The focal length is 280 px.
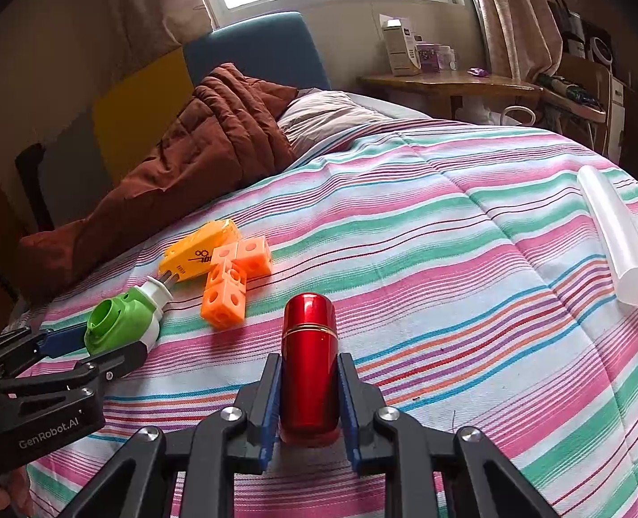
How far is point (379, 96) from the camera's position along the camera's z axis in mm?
858

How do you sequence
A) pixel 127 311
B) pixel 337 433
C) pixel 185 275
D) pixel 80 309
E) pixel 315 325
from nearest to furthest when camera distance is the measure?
1. pixel 337 433
2. pixel 315 325
3. pixel 127 311
4. pixel 185 275
5. pixel 80 309

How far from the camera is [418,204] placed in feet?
0.668

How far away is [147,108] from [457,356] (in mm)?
936

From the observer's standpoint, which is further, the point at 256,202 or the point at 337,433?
the point at 256,202

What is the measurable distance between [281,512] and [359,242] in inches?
6.45

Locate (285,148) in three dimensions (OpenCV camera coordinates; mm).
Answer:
(-43, -151, 351)

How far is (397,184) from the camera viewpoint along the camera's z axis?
23.2 centimetres

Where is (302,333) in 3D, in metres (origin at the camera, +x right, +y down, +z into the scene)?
(-0.007, 0.032, 0.116)

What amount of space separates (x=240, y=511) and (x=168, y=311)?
15.3 centimetres

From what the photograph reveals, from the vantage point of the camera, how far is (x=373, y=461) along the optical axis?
0.195ft

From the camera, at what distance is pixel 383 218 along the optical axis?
20.0 centimetres

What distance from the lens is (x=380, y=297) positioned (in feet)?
0.487

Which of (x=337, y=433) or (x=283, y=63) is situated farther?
(x=283, y=63)

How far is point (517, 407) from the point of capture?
82 millimetres

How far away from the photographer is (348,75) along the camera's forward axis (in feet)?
3.093

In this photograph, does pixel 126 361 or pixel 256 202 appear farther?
pixel 256 202

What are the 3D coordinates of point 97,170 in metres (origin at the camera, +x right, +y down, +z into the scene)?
(-0.731, -0.327, 0.664)

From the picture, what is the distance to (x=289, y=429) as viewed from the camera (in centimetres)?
9.0

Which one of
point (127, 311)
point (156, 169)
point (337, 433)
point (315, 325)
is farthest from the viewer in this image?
point (156, 169)

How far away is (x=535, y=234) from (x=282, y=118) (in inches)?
17.21

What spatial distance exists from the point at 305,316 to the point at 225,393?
0.201ft

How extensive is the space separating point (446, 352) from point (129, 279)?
0.283 meters
